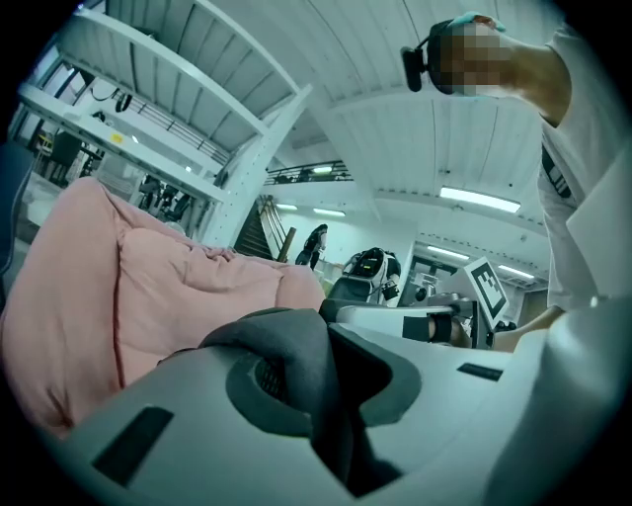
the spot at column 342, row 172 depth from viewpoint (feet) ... 14.0
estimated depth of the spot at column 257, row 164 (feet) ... 3.6
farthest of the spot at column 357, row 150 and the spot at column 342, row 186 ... spot at column 342, row 186
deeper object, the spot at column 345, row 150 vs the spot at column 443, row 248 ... spot at column 443, row 248
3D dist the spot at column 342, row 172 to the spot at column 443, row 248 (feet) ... 12.8
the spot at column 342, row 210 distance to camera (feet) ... 15.1
